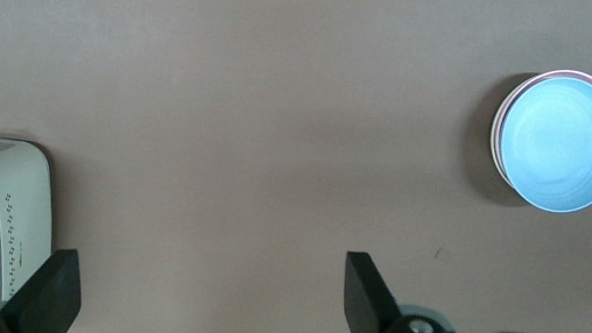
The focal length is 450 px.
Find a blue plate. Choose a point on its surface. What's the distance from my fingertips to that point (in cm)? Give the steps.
Where the fingertips would meet: at (211, 279), depth ≈ 16.4 cm
Blue plate: at (557, 144), depth ≈ 69.4 cm
Ahead = object depth − fingertip depth = 69.4 − 16.4 = 53.0 cm
Right of the fingertips ≈ 50.2 cm
Down from the fingertips ≈ -0.6 cm
Straight-line distance = √(ahead² + right² + down²) = √(53.0² + 50.2² + (-0.6)²) = 73.0 cm
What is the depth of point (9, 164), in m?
0.567
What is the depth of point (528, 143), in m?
0.691
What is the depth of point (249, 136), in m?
0.681
